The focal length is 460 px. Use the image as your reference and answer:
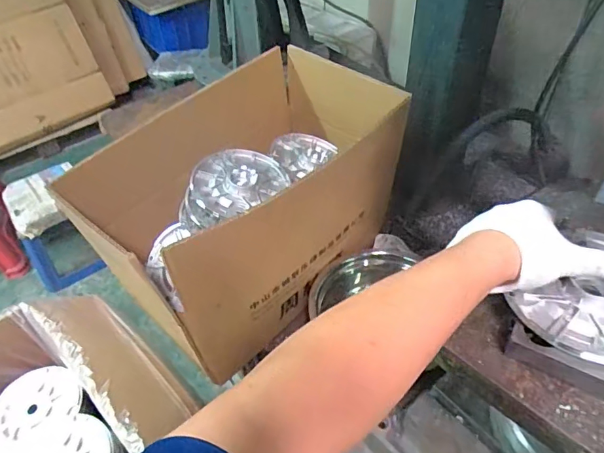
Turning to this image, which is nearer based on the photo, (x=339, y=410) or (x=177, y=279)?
(x=339, y=410)

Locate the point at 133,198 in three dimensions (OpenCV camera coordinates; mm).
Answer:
(-282, -47, 758)

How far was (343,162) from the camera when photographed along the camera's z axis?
2.050ft

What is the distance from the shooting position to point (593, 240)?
1.468 feet

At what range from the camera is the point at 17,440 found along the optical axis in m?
0.642

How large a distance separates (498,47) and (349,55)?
51.3cm

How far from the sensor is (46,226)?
5.087 feet

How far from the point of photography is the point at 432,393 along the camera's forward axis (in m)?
0.631

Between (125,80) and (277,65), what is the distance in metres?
1.836

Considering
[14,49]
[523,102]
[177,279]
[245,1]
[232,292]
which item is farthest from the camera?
[14,49]

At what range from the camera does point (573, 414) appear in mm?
363

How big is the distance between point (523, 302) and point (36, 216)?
165.8cm

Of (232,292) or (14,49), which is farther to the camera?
(14,49)

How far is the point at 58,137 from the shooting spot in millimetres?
2181

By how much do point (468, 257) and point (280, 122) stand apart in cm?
58.8

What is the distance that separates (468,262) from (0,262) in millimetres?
1969

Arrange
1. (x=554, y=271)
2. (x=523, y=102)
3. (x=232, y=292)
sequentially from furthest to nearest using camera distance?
(x=523, y=102) > (x=232, y=292) > (x=554, y=271)

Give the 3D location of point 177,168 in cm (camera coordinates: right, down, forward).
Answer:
(-22.0, -10.2, 79.9)

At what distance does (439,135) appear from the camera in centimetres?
83.5

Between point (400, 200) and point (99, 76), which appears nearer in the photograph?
point (400, 200)

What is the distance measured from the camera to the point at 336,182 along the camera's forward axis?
2.109 ft

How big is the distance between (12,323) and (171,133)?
0.389m

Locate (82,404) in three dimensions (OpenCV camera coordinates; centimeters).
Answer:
(-32.5, 26.4, 66.7)
